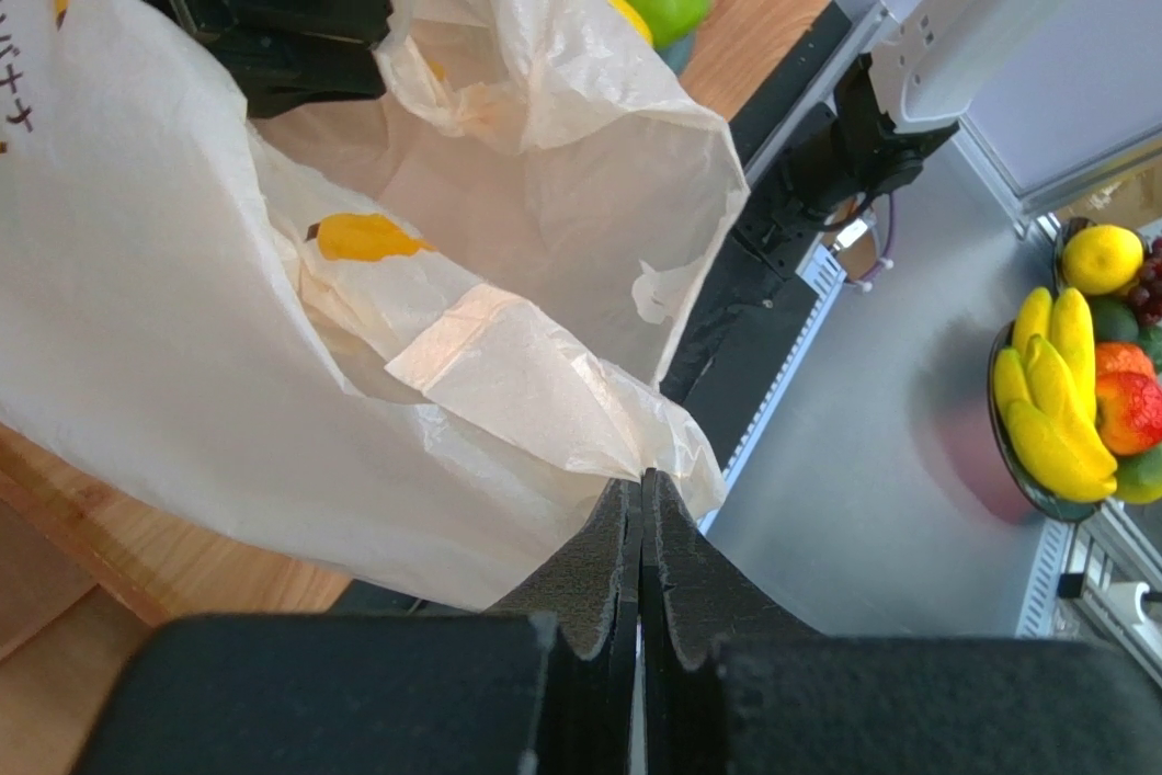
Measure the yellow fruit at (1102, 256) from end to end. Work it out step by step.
Physical span ≈ 7.8 cm
Edges: (1094, 225), (1112, 292)
Span in pixels = √((1112 − 1094)² + (292 − 225)²) = 69 px
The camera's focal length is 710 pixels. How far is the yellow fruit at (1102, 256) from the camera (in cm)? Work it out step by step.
Depth = focal length × physical span / span in pixels = 710 × 7.8 / 69 = 80.3 cm
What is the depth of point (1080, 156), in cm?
77.8
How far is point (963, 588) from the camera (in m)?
0.628
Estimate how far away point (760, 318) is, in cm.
56.3
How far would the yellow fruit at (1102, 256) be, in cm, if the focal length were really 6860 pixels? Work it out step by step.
Depth = focal length × physical span / span in pixels = 6860 × 7.8 / 69 = 775.5 cm
